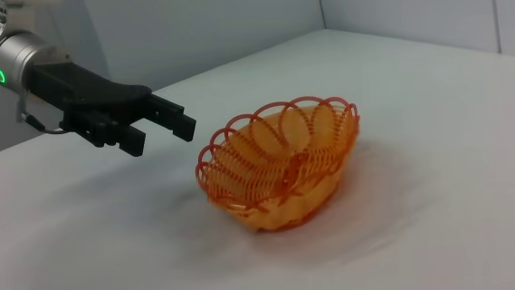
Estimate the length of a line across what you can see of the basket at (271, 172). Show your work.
Actual size: about 12.1 cm
Edge pixels: (198, 181), (350, 152)
Size in the image = sqrt((350 - 198)^2 + (181 - 152)^2) = 155 px
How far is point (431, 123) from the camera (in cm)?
52.2
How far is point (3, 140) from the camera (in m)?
1.163
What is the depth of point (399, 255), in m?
0.359
